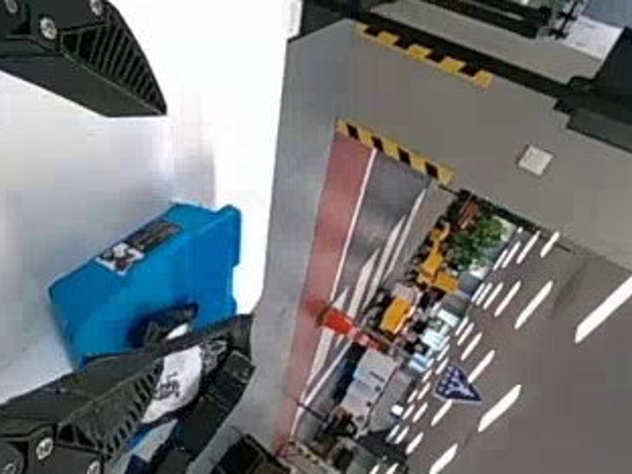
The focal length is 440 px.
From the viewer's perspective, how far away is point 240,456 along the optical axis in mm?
4394

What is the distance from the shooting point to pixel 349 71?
8.435 ft

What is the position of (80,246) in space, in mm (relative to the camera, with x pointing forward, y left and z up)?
(444, 238, -9)

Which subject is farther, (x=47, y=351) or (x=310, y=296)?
(x=310, y=296)

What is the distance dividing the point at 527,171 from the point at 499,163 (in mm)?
151

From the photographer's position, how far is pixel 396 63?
239.5cm

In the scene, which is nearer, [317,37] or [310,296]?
[317,37]

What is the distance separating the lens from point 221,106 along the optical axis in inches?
20.86

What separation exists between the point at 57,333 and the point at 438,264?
10.858m

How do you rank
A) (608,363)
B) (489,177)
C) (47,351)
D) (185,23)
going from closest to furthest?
(185,23) < (47,351) < (489,177) < (608,363)

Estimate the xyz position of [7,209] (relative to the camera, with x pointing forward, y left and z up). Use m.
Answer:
(0.359, 0.252, 0.022)

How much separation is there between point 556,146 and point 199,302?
6.924 feet

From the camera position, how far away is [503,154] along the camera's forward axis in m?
2.333

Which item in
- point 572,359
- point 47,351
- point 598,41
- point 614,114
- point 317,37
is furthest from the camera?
point 598,41

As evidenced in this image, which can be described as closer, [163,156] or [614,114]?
[163,156]

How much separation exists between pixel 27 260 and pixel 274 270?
9.593 ft

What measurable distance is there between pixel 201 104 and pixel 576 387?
4896mm

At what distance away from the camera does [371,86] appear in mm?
2542

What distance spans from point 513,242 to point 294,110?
10.105 metres

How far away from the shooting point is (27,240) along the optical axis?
389mm

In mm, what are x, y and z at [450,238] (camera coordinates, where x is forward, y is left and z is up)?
(11336, -3503, -25)

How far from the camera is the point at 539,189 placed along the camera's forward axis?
232.0 cm

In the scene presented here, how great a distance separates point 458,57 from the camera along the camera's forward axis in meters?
1.473
